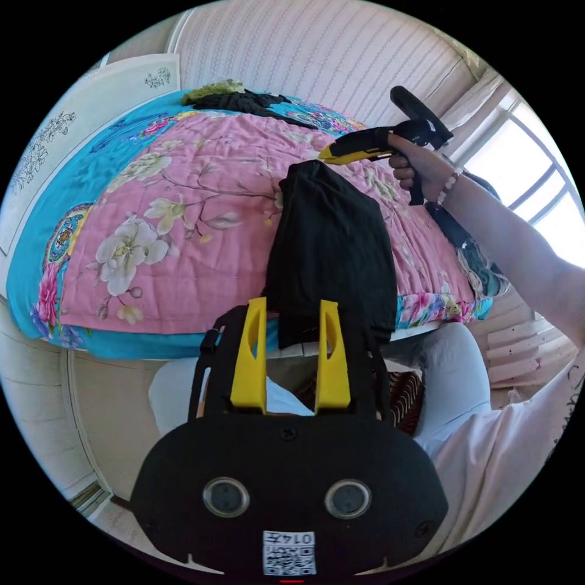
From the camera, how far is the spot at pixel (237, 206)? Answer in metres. About 0.294 metres.
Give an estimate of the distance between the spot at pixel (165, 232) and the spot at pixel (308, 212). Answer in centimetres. About 26.8 centimetres.
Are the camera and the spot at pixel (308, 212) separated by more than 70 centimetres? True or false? False.
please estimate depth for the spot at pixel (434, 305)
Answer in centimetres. About 42.7 centimetres.
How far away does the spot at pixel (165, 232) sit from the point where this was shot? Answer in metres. About 0.228 metres.
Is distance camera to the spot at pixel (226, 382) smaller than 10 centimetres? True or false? True.
